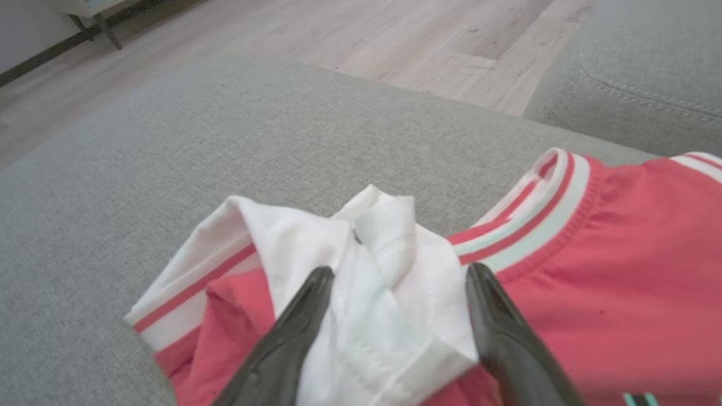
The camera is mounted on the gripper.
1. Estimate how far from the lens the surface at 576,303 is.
It's about 11 cm away.
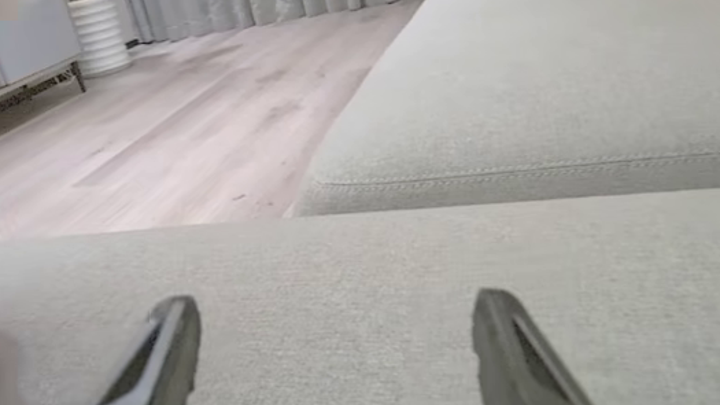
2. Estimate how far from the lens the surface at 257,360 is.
It's about 29 cm away.
